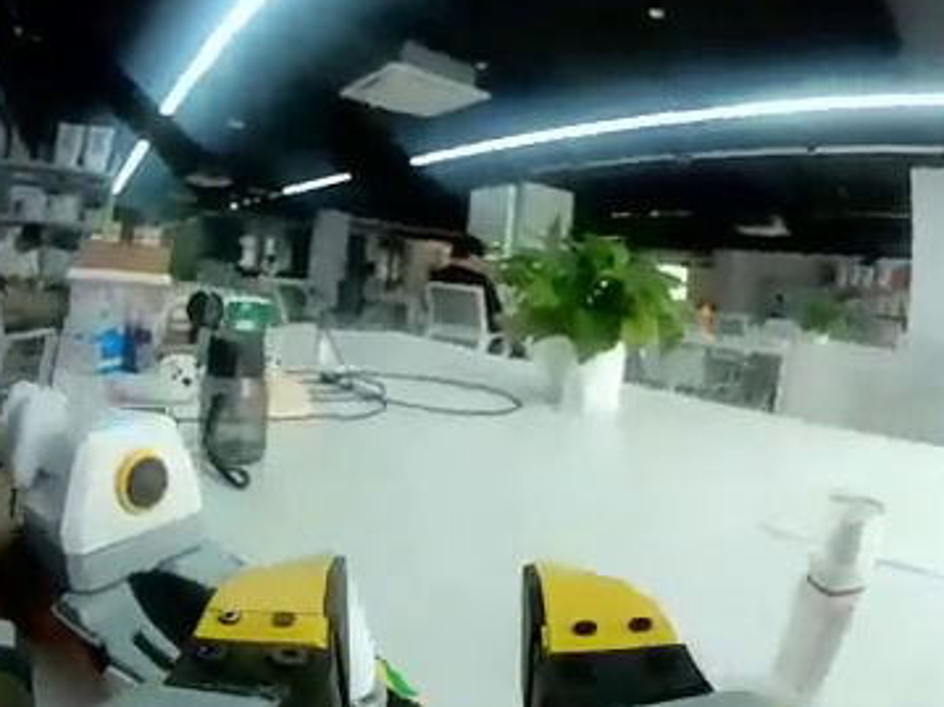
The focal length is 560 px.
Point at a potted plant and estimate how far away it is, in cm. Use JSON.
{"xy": [595, 300], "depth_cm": 91.6}
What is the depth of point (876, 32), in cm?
225.4
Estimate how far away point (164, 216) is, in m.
5.275
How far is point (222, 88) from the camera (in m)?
4.379
